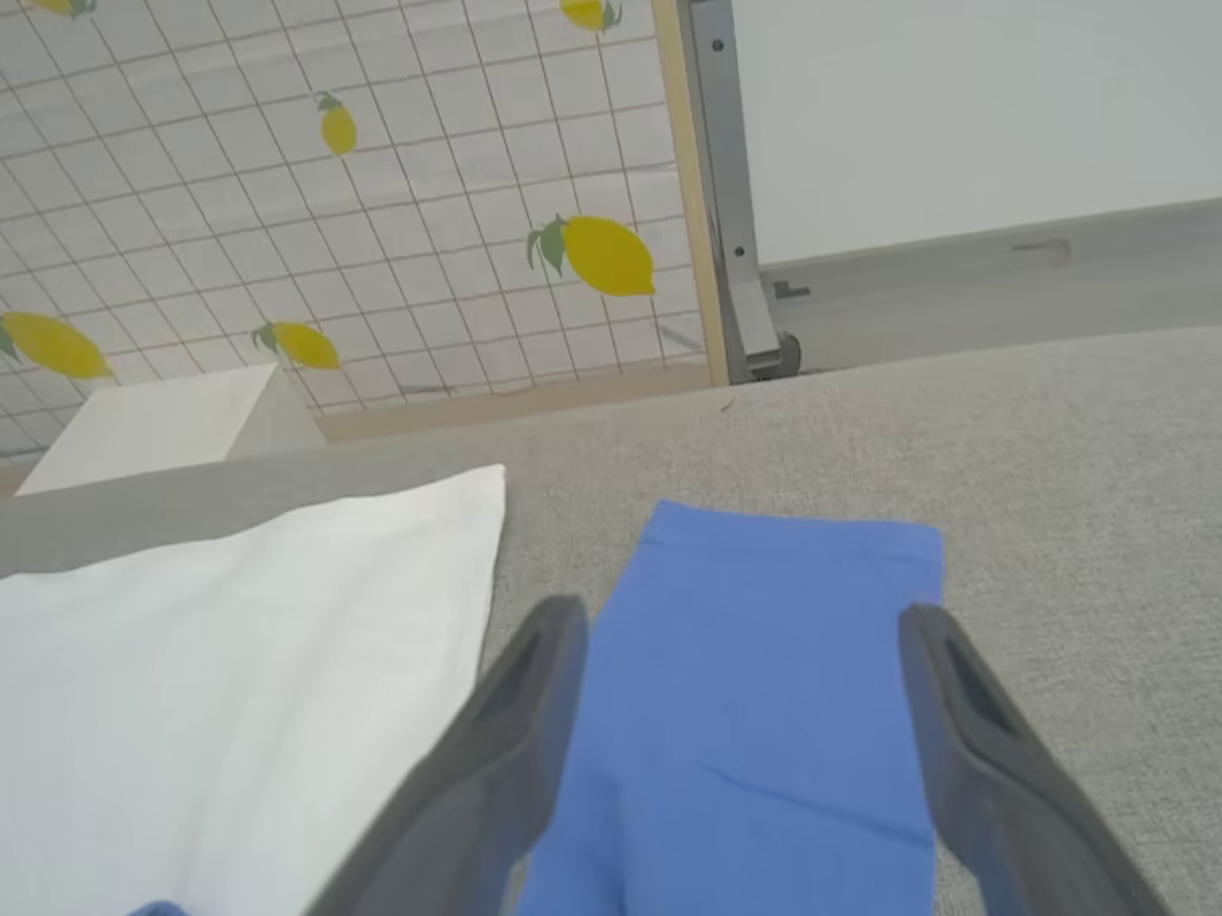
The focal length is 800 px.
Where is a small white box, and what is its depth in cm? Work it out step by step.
Position in the image: (168, 427)
Edge pixels: (54, 441), (301, 400)
Size in pixels = √((301 − 54)² + (441 − 400)²) = 250 px
True size ≈ 24.6 cm
Depth = focal length × true size / size in pixels = 800 × 24.6 / 250 = 78.7 cm
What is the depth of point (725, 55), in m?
0.789
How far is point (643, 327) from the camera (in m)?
0.840
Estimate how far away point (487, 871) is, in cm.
7.3
